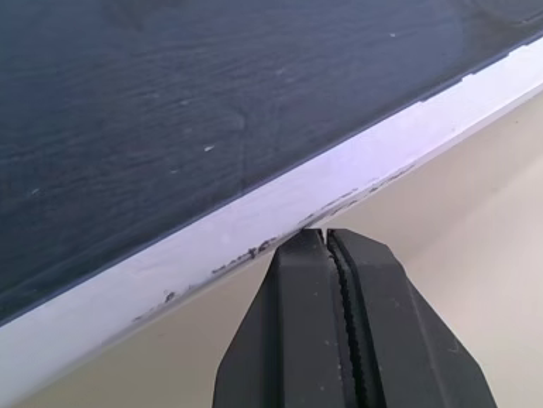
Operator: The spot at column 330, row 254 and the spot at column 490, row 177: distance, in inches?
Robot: 3.3
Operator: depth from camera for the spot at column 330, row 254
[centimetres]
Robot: 8.4
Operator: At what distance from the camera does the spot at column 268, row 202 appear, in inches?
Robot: 3.6
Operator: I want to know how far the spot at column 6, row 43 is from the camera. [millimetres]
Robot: 88
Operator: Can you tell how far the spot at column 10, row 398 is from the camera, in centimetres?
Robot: 7.7
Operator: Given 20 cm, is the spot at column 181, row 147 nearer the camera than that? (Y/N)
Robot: Y
